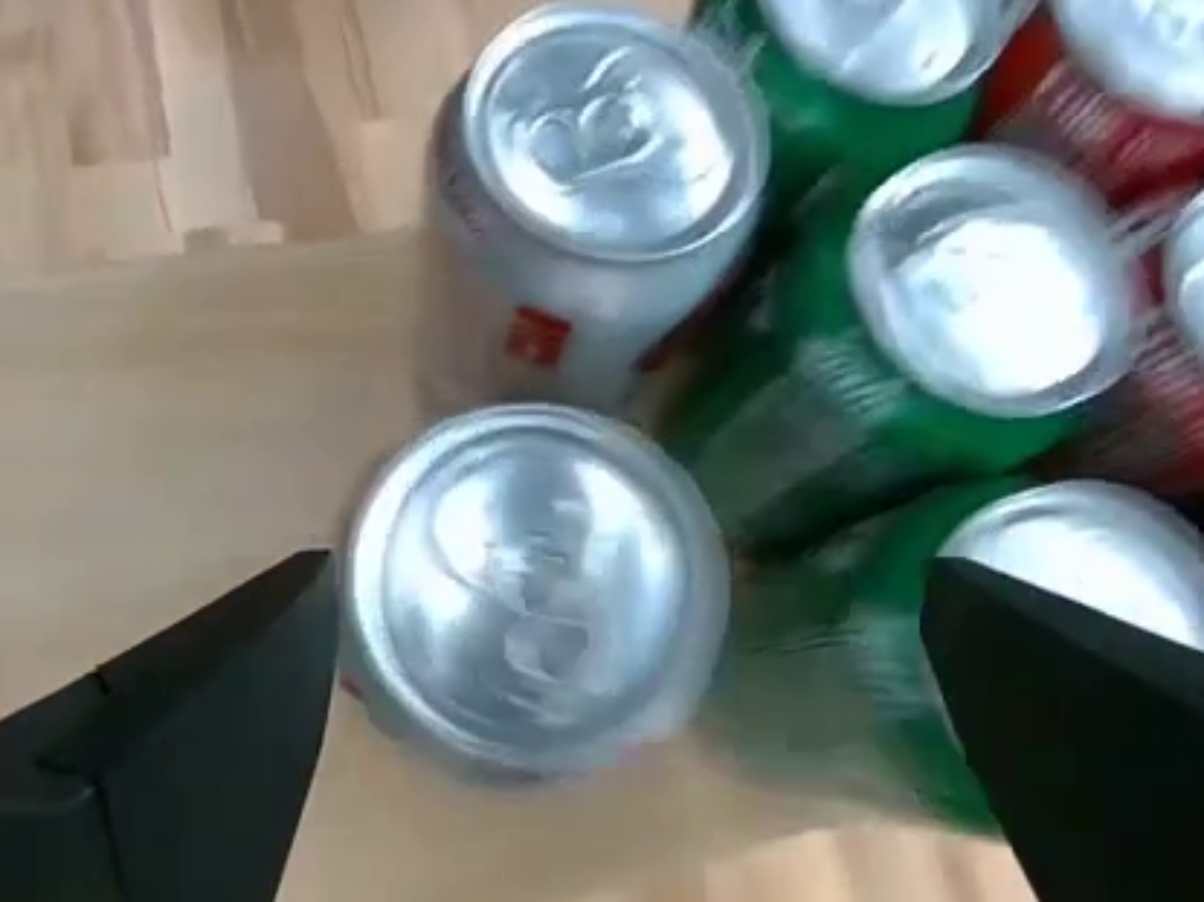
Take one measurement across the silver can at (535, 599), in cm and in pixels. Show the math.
Actual size ≈ 5.7 cm
Edge pixels: (535, 404), (535, 775)
Size in the image = 775 - 404 = 371 px
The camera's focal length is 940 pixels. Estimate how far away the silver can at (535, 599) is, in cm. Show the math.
Depth = focal length · actual size / size in the image = 940 · 5.7 / 371 = 14.4 cm
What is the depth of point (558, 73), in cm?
17.2
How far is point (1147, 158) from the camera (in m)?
0.198
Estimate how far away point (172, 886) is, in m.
0.068
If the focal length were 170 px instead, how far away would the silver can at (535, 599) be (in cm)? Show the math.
Depth = focal length · actual size / size in the image = 170 · 5.7 / 371 = 2.6 cm
